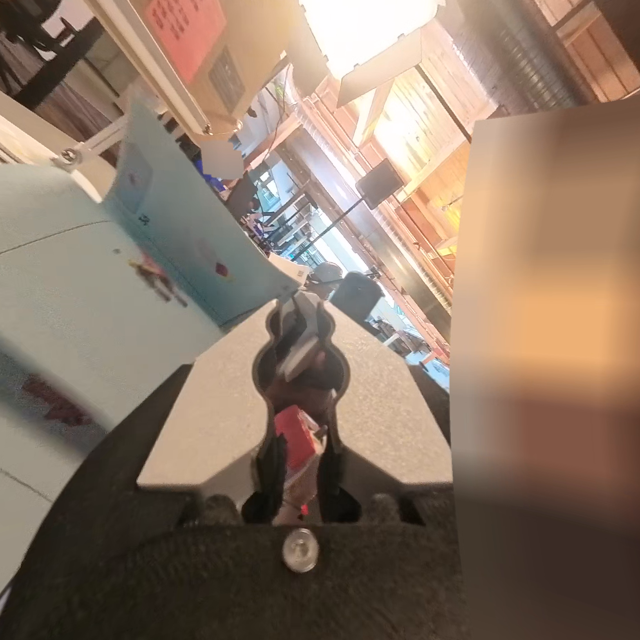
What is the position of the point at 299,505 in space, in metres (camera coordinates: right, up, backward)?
(-0.014, -0.119, -0.194)

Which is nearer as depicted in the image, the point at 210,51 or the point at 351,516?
the point at 351,516

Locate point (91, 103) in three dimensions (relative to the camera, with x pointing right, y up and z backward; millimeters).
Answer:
(-3117, 2910, -4282)

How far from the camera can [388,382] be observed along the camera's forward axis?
0.089 meters

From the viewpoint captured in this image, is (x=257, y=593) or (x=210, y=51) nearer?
(x=257, y=593)

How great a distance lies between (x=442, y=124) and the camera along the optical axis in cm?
427.2

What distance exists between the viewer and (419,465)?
0.067 metres

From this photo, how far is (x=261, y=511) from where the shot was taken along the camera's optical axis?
6.82 inches

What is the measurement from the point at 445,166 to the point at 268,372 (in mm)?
5460

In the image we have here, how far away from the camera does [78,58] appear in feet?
5.851

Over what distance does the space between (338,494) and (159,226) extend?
232 millimetres

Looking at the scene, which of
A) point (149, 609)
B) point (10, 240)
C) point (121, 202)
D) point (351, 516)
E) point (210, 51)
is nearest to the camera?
point (149, 609)

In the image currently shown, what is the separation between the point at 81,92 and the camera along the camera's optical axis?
4.293 meters

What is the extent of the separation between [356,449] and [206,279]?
188mm

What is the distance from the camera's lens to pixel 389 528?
52mm

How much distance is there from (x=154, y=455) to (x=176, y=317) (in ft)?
0.516

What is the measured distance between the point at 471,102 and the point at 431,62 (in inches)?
25.80

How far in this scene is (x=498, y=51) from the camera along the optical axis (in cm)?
206.7

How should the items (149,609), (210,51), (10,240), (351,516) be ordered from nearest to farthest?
1. (149,609)
2. (10,240)
3. (351,516)
4. (210,51)

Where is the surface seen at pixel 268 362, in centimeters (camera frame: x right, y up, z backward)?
(-1.7, -1.4, -10.1)

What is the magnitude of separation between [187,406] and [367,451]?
46 millimetres

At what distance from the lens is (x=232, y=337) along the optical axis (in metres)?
0.105

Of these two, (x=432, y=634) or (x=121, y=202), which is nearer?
(x=432, y=634)
